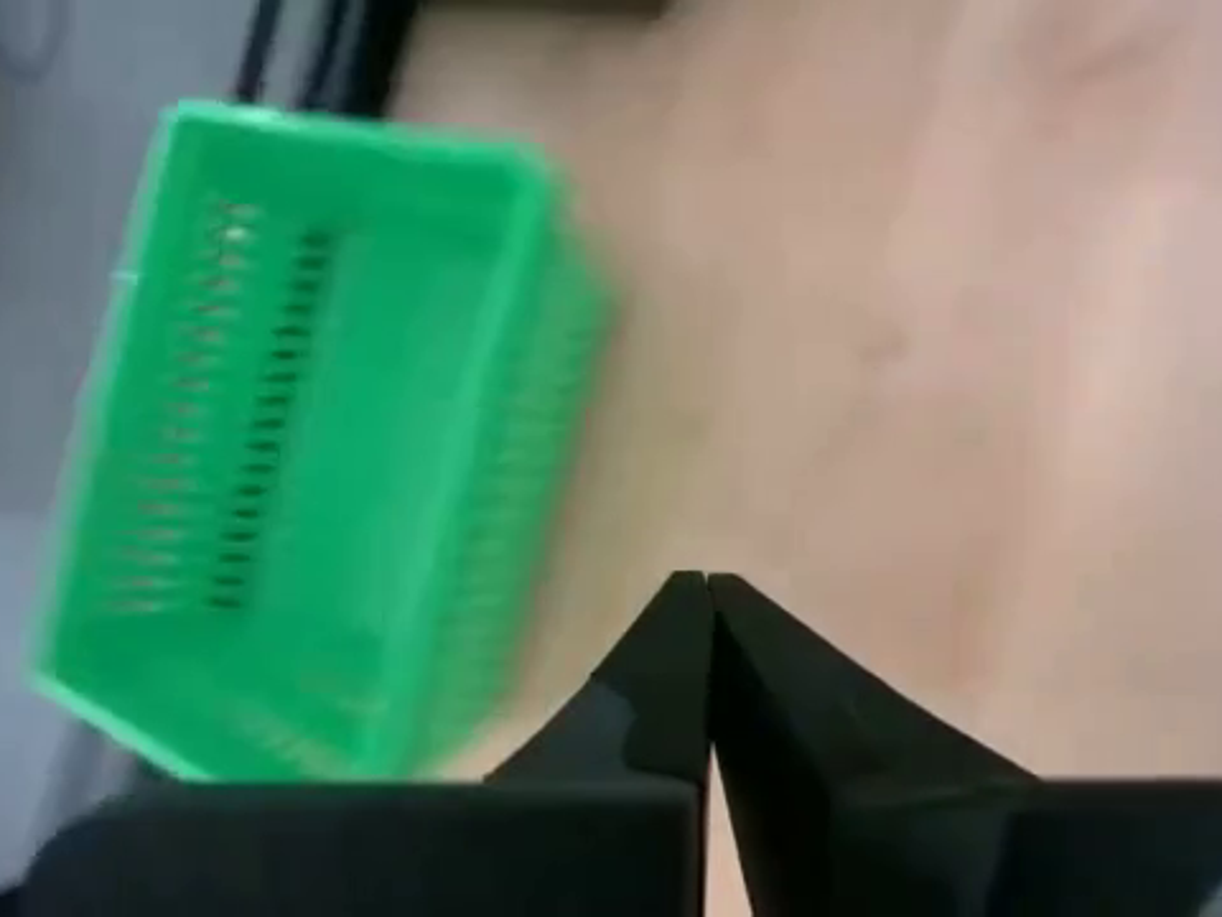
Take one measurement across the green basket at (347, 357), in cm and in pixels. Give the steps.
True size ≈ 12.5 cm
Edge pixels: (89, 390), (549, 515)
Size in pixels = sqrt((549 - 89)^2 + (515 - 390)^2) = 477 px
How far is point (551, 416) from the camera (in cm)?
21.5
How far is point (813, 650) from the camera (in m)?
0.08
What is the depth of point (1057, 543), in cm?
17.8
